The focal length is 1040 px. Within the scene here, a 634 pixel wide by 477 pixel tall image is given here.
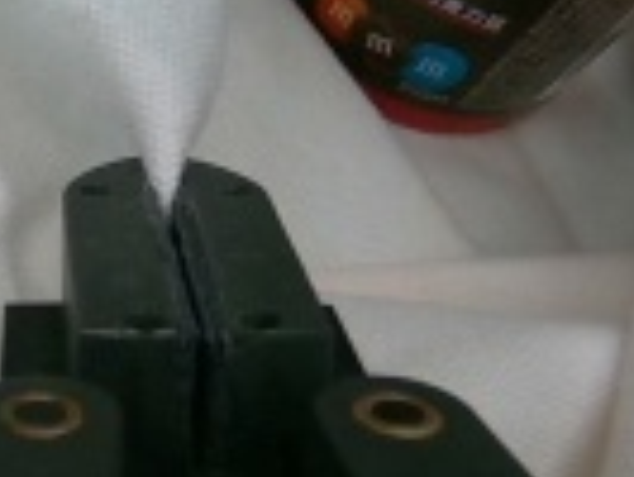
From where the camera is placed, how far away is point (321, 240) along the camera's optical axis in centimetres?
15.4

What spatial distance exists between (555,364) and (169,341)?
75mm

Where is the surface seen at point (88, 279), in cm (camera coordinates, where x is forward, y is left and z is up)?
(8.3, 1.9, -0.3)

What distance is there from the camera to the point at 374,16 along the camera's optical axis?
16.6 cm

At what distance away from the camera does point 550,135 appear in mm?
195

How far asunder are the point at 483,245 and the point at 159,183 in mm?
87

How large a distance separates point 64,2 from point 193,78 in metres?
0.016

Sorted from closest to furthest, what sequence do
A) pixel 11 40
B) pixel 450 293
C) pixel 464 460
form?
pixel 464 460, pixel 11 40, pixel 450 293

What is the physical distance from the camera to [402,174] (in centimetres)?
17.0

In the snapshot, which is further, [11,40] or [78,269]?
[11,40]

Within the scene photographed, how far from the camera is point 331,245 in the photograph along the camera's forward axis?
0.507 feet

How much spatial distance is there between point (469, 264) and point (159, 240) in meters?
0.081

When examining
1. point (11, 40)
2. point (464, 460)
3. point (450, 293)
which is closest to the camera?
point (464, 460)

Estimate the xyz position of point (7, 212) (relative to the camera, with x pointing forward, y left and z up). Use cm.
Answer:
(10.8, 3.3, 0.3)

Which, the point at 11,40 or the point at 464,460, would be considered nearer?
the point at 464,460

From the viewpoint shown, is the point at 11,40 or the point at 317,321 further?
the point at 11,40

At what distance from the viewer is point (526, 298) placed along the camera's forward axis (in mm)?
160

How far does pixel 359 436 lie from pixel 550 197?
12.1cm

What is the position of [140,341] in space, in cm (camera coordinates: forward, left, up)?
(7.9, 1.3, -0.8)

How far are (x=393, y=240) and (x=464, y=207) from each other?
23mm

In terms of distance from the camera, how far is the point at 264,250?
9.0 centimetres

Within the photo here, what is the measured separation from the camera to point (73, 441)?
69mm

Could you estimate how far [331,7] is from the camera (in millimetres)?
169
